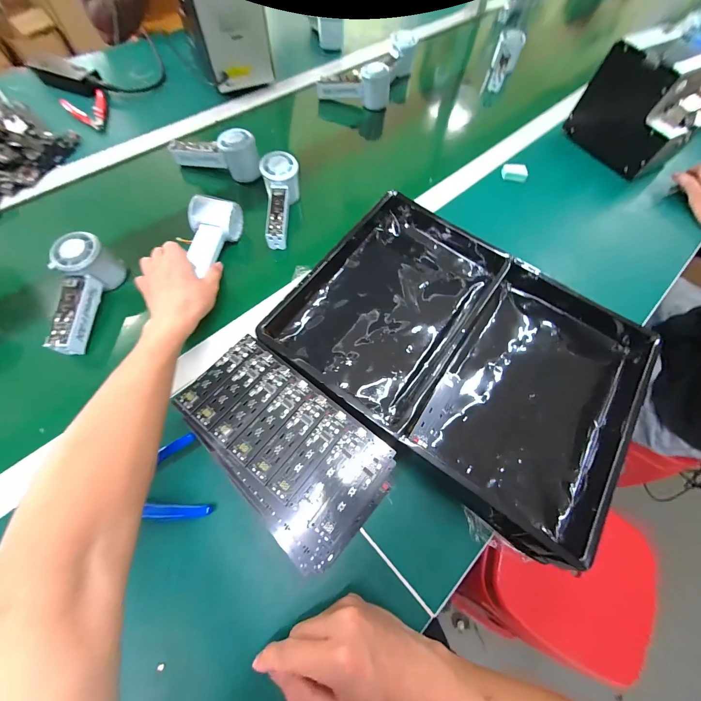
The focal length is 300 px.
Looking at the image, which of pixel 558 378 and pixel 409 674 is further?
pixel 558 378

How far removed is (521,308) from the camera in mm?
393

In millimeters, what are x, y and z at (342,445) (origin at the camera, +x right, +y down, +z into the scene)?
(-7, 89, 281)

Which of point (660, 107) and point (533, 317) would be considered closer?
point (533, 317)

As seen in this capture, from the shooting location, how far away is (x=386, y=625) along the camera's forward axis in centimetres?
24.8

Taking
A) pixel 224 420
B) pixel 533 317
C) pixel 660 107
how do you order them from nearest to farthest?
pixel 224 420 < pixel 533 317 < pixel 660 107

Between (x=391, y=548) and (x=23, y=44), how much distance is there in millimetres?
2986

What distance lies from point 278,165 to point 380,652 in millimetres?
582

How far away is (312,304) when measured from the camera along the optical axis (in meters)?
0.37

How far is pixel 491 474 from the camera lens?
0.984ft

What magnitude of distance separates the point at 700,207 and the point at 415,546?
753 mm

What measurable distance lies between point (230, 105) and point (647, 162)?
81.5cm

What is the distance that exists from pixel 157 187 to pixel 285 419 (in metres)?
0.53

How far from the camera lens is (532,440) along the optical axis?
31.0cm

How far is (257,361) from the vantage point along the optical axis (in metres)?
0.31

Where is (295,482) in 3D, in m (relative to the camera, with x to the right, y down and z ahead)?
(-0.049, 0.117, 0.266)

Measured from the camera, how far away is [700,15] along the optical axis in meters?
1.00

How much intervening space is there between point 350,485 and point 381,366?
135 millimetres

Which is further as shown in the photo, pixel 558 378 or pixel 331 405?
pixel 558 378

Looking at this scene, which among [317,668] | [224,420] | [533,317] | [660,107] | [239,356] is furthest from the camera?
[660,107]

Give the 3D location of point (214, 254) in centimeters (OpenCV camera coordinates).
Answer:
(-19.5, -13.8, 43.2)

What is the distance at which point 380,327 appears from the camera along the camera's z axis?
381 mm

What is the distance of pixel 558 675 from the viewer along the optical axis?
0.73m
